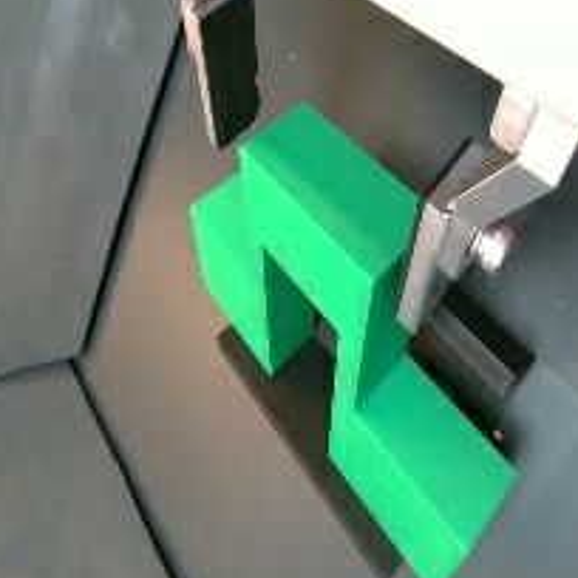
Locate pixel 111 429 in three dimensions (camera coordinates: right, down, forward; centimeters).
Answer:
(-14.3, 8.5, 35.7)

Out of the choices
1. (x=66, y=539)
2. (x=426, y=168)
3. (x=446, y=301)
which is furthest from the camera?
(x=66, y=539)

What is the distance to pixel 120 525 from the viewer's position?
0.320m

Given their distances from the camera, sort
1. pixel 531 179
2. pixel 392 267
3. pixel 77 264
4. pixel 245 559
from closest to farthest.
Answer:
pixel 531 179 → pixel 392 267 → pixel 245 559 → pixel 77 264

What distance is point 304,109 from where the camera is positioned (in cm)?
15.8

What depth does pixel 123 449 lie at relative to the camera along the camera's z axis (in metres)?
0.347

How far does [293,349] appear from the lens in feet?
0.736

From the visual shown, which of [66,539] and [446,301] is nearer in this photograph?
[446,301]

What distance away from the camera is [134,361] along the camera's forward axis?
13.33 inches

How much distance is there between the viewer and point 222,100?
15.3cm

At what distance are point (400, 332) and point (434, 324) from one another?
1.2 centimetres

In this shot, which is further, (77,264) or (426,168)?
(77,264)

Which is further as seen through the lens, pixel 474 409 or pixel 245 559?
pixel 245 559

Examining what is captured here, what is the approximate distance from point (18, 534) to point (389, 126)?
33.3 cm

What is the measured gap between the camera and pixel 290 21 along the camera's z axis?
25.2 centimetres

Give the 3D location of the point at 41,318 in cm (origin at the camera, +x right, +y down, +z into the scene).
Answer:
(-20.2, 1.8, 36.0)

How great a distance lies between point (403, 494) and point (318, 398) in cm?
6.7

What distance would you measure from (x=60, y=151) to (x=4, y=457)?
189mm

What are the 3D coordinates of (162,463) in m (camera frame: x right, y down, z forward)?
(-0.091, 0.094, 0.318)

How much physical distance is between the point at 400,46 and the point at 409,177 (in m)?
0.048

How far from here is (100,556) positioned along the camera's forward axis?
0.311 m

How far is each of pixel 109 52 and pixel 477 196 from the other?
284 millimetres

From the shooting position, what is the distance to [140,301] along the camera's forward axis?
335 millimetres
